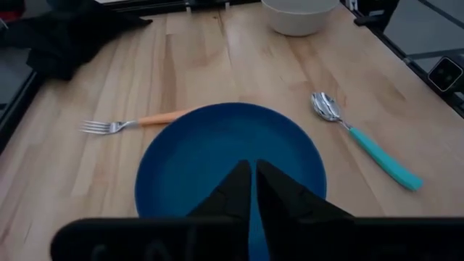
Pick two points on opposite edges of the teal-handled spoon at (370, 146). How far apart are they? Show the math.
Actual size ≈ 18.7 cm
Edge pixels: (312, 94), (417, 189)
Size in the image = sqrt((417 - 312)^2 + (189 - 94)^2) = 142 px
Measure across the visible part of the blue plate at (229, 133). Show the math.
Actual size ≈ 19.6 cm
Edge pixels: (139, 167), (314, 145)
Size in the image = sqrt((314 - 139)^2 + (167 - 145)^2) = 176 px
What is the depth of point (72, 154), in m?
0.322
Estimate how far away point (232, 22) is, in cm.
59.0
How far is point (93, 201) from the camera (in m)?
0.275
